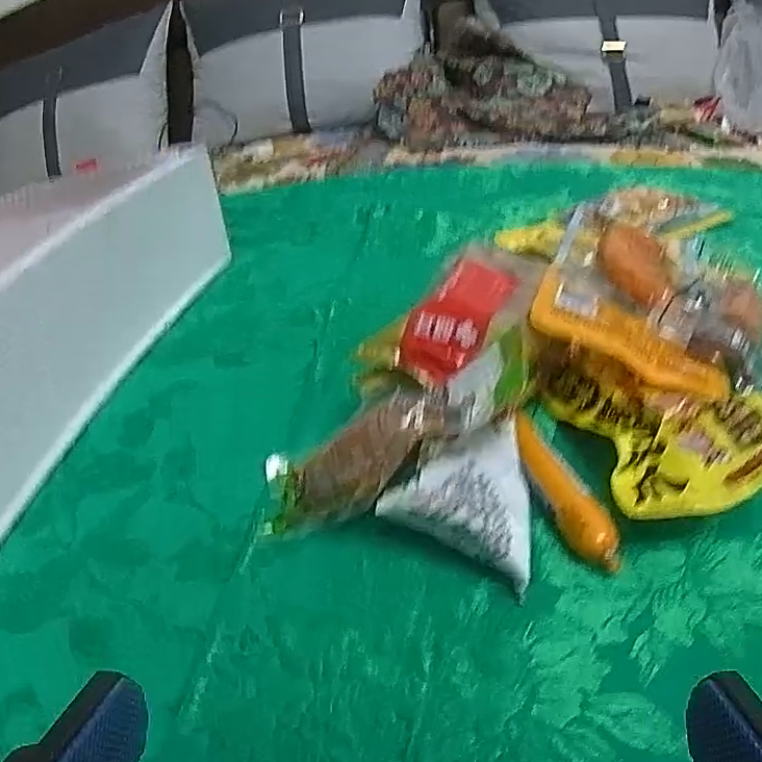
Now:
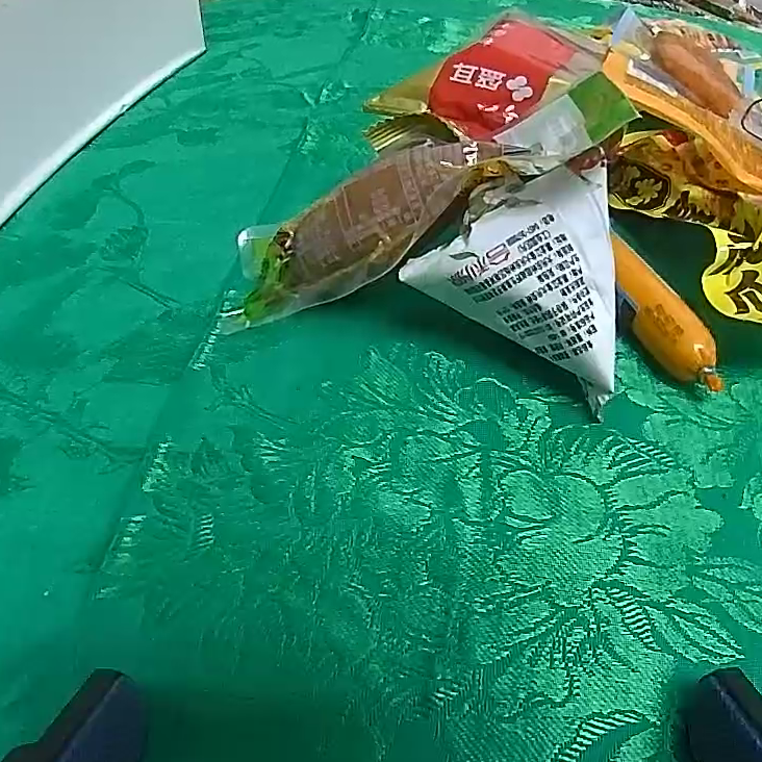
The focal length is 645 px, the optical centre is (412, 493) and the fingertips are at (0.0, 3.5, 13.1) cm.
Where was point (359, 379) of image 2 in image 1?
[354, 580]
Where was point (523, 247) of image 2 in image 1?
[455, 487]
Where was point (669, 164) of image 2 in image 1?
[601, 369]
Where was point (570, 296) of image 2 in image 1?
[491, 519]
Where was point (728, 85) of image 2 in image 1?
[659, 275]
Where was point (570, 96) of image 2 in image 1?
[499, 344]
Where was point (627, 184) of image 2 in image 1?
[570, 389]
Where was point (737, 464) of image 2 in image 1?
[632, 623]
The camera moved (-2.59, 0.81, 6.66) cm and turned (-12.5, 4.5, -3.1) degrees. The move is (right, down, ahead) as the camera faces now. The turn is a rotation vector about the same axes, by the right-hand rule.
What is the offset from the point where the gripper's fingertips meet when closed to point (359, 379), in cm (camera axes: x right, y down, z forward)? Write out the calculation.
Match in image 1: (354, 580)
Lens distortion: small
Corrected for the turn = (354, 580) rotated by (12.5, -4.5, 3.1) degrees = (302, 434)
Shift in x = 302 - 359 = -57 px
Pixels from centre = 302 - 412 = -110 px
Depth = (focal length · move right - pixels from centre · move ahead) / shift = (645 · (-2.59) - (-110) · 6.66) / (-57) = (-1670.55 - (-732.6)) / (-57) = -937.95 / (-57) = 16.5 cm
Right of the camera = (x - centre x) · depth / focal length = (359 - 412) · 16.5 / 645 = -1.4 cm
Down from the camera = (y - centre y) · depth / focal length = (379 - 493) · 16.5 / 645 = -2.9 cm
From the fingertips = (right, down, depth) - fingertips = (-1.4, -2.9, 16.5) - (0.0, 3.5, 13.1) = (-1.4, -6.4, 3.4) cm
Between the fingers? no
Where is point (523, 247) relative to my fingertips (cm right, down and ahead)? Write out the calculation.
Match in image 1: (455, 487)
Lens distortion: large, but it mostly cancels out here
Corrected for the turn = (455, 487) rotated by (12.5, -4.5, 3.1) degrees = (409, 345)
Shift in x = 409 - 523 = -114 px
Pixels from centre = 409 - 412 = -3 px
Depth = (focal length · move right - pixels from centre · move ahead) / shift = (645 · (-2.59) - (-3) · 6.66) / (-114) = (-1670.55 - (-19.98)) / (-114) = -1650.57 / (-114) = 14.5 cm
Right of the camera ≈ 2.7 cm
Down from the camera ≈ -5.9 cm
From the fingertips = (right, down, depth) - fingertips = (2.7, -5.9, 14.5) - (0.0, 3.5, 13.1) = (2.7, -9.4, 1.4) cm
Between the fingers? no
